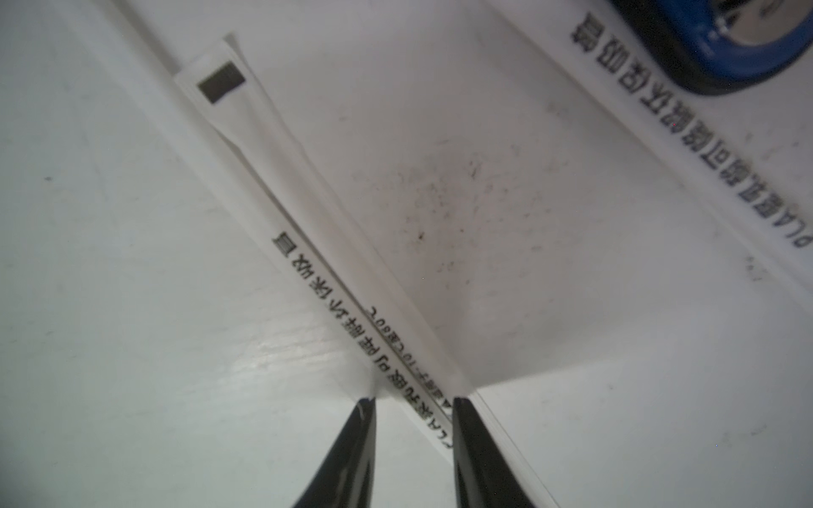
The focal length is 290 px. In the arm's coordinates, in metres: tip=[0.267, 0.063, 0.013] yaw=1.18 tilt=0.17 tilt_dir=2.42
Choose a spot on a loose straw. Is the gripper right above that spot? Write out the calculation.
Loose straw: at (308, 246)
Going straight down, the gripper lands at: (406, 397)
Error right in the picture: about -0.029 m
Error up in the picture: about 0.053 m
Picture right, in the arm's axes = (cos(yaw), sin(yaw)) = (cos(1.18), sin(1.18)) = (0.381, 0.925)
Picture up, in the arm's axes = (-sin(yaw), cos(yaw)) = (-0.925, 0.381)
Move = error right * picture right + error up * picture up = -0.029 * (0.381, 0.925) + 0.053 * (-0.925, 0.381) = (-0.060, -0.007) m
Target = tip + move = (0.267, 0.063) + (-0.060, -0.007) = (0.207, 0.056) m
Distance to move = sqrt((-0.060)^2 + (-0.007)^2) = 0.060 m
Lined up (within 0.02 m)? 0.060 >= 0.02, so no
